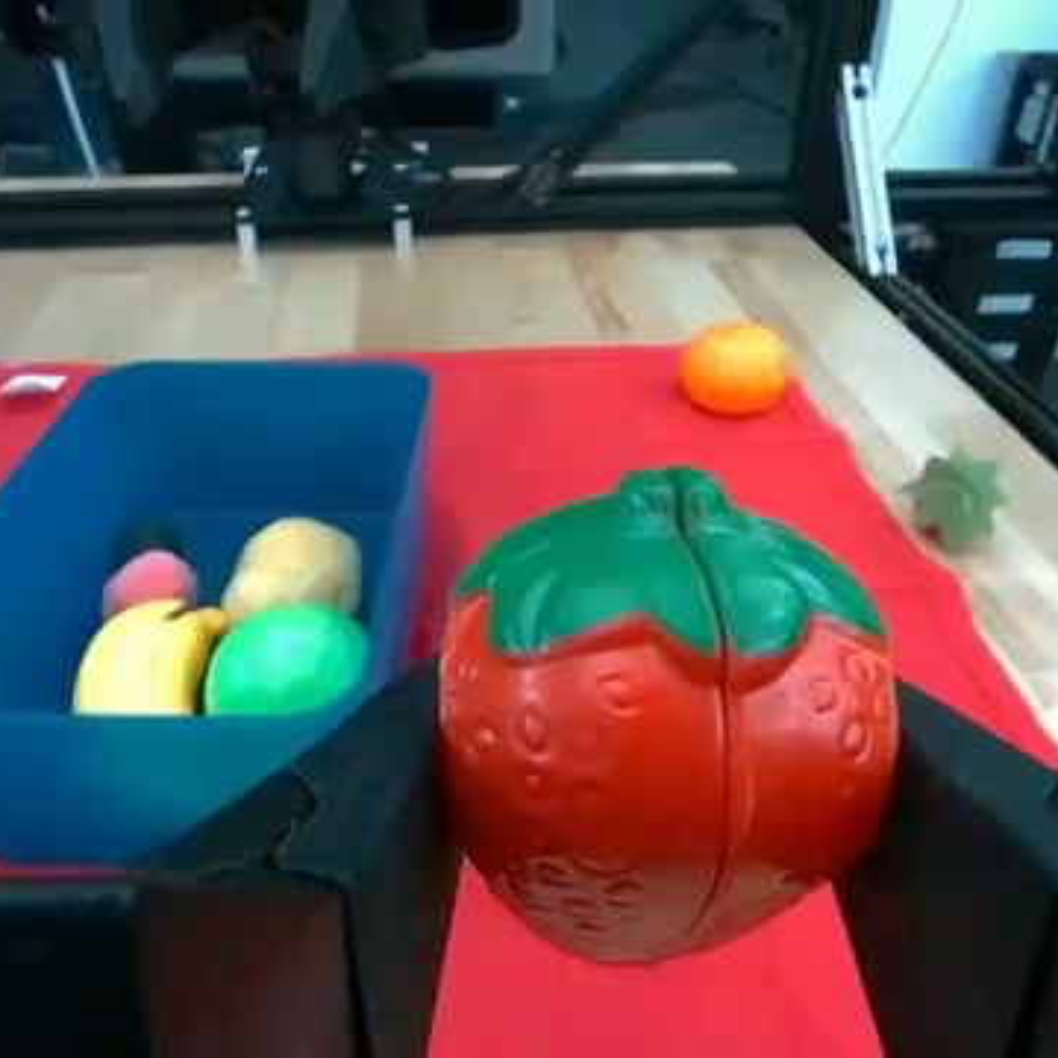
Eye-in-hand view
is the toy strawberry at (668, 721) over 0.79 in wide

Yes

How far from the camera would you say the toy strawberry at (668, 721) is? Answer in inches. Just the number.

2.9

